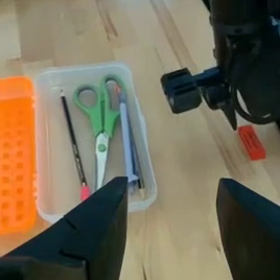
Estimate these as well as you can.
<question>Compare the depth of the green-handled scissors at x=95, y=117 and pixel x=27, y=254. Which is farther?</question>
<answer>The green-handled scissors at x=95, y=117.</answer>
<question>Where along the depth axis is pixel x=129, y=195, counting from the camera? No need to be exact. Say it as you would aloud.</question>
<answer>Four hundred nine millimetres.</answer>
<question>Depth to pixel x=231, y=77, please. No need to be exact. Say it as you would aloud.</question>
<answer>Three hundred forty-two millimetres.</answer>
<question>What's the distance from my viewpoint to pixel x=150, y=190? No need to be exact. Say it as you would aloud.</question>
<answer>Three hundred ninety-six millimetres.</answer>
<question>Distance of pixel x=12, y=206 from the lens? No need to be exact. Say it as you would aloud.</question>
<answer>Three hundred ninety-seven millimetres.</answer>
